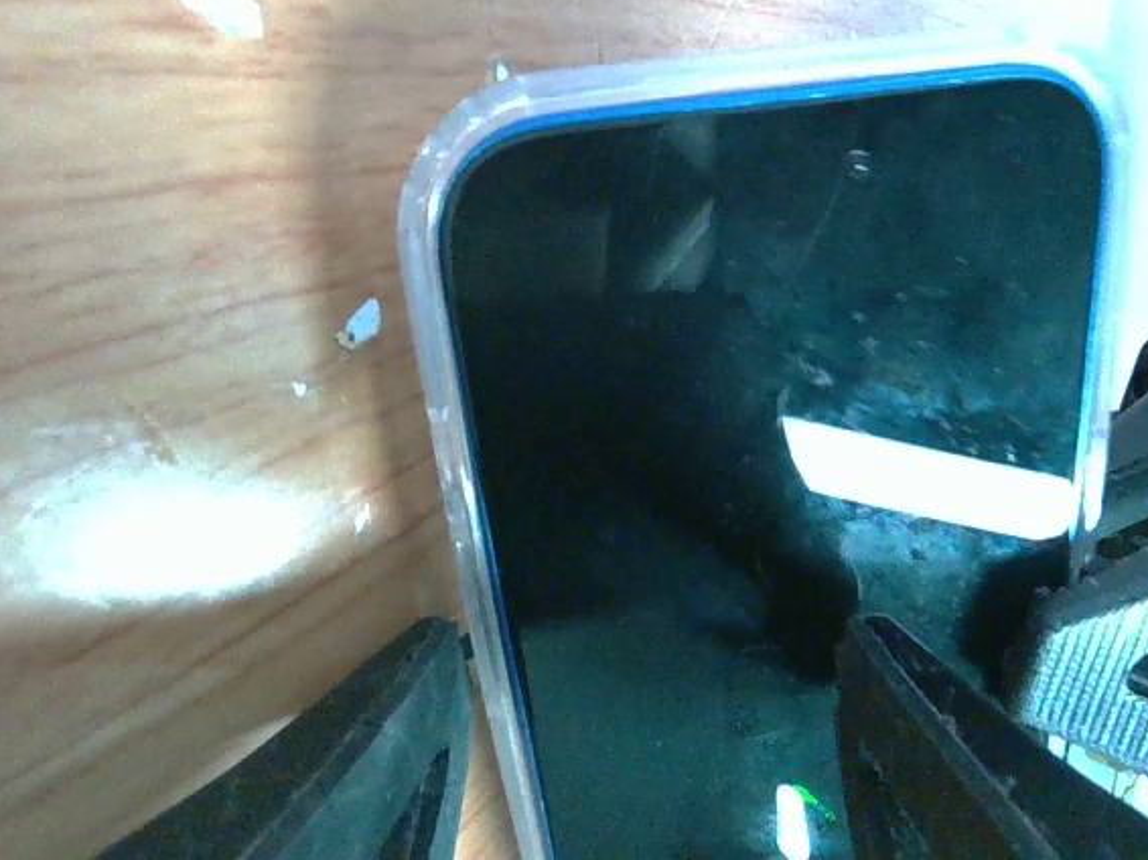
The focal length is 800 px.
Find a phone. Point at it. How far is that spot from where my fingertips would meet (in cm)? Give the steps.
Where the fingertips would meet: pixel (651, 666), depth ~ 9.5 cm
Phone: pixel (735, 297), depth ~ 8.2 cm
Ahead = object depth - fingertip depth = 8.2 - 9.5 = -1.3 cm
Right of the fingertips ~ 0.8 cm
Down from the fingertips ~ -4.3 cm
Straight-line distance = sqrt(ahead**2 + right**2 + down**2) = sqrt((-1.3)**2 + 0.8**2 + (-4.3)**2) = 4.6 cm
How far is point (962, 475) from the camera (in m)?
0.09
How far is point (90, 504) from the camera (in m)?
0.06
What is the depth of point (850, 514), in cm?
9.3
